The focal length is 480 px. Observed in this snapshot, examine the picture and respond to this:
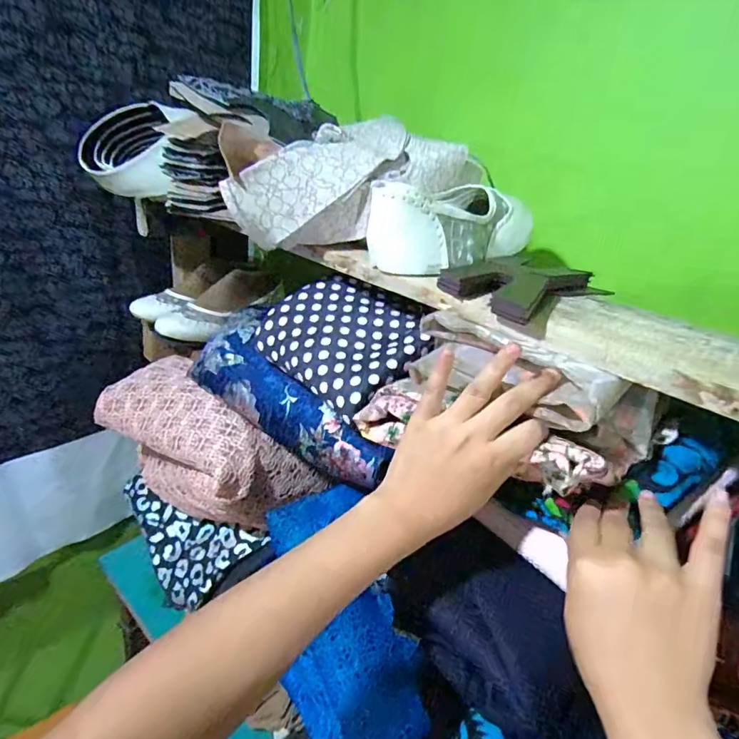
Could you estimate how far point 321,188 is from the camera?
472mm

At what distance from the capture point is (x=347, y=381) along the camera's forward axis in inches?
17.62

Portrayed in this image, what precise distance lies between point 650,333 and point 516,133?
499 mm

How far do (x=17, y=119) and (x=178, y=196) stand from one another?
10.48 inches

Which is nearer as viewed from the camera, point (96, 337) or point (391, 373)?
point (391, 373)

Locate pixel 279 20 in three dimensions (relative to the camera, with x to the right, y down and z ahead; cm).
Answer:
(-15.8, -61.7, 85.1)

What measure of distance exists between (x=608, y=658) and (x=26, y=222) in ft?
2.801

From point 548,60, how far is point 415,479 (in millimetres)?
780

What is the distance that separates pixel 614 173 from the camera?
2.206 feet

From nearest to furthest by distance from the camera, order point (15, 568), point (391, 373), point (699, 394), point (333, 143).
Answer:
point (699, 394), point (391, 373), point (333, 143), point (15, 568)

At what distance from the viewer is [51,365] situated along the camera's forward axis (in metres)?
0.800

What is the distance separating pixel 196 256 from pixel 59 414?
0.368 meters

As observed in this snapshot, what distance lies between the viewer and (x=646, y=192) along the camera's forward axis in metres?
0.652

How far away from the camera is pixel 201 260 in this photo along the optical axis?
2.640 ft

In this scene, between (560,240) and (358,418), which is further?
(560,240)

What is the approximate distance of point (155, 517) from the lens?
70.0 centimetres

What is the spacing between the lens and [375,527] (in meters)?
0.319

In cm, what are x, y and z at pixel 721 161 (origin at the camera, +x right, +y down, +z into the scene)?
(47.0, -27.8, 64.3)

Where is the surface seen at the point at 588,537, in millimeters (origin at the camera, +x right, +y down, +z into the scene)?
(137, 105, 302)

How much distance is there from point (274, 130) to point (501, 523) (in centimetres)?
47.7

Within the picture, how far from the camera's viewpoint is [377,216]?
44.5 cm

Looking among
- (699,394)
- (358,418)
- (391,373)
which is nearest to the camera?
(699,394)

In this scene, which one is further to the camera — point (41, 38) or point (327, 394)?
point (41, 38)
